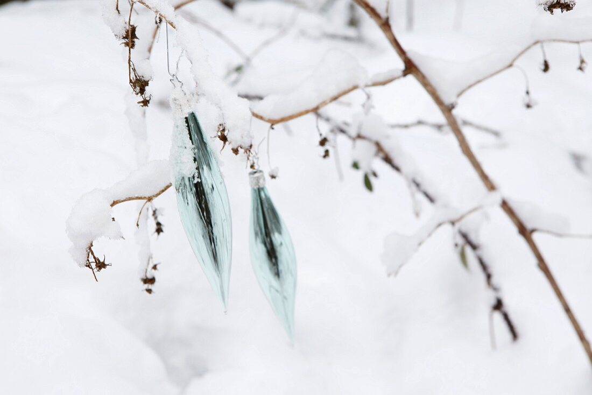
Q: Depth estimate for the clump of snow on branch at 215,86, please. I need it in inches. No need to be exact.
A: roughly 15 inches
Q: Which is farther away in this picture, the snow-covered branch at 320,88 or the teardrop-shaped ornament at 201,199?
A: the snow-covered branch
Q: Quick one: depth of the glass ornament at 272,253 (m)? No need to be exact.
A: roughly 0.47 meters
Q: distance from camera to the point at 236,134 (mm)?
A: roughly 389 millimeters
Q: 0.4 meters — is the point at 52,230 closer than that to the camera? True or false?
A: false
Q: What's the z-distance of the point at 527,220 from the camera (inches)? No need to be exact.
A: roughly 25 inches
